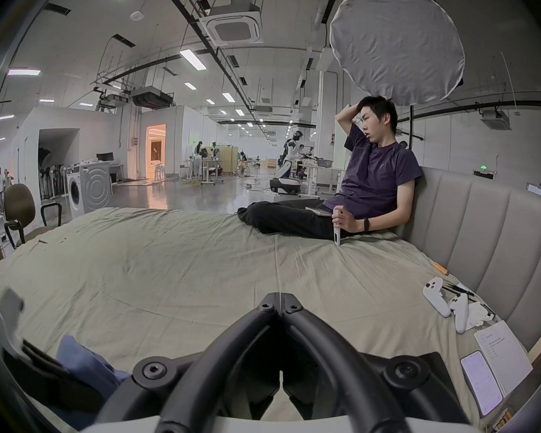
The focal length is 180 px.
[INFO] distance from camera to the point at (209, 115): 693.3cm
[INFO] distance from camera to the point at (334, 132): 526.7cm
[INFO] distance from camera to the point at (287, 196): 390.4cm
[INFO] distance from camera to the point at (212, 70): 521.4cm
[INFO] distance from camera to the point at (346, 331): 29.8cm
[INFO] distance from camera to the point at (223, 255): 58.3cm
